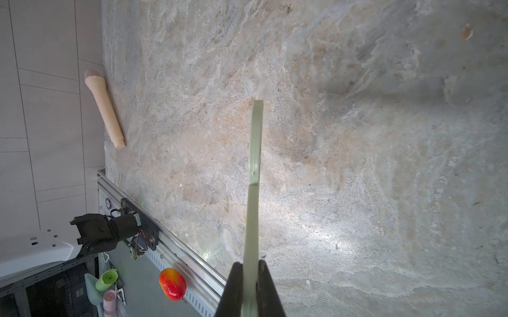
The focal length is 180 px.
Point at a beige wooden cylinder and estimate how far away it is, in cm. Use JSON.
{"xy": [104, 110], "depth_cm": 52.6}
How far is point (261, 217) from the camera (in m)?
0.296
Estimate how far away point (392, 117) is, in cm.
18.8
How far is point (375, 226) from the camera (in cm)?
20.8
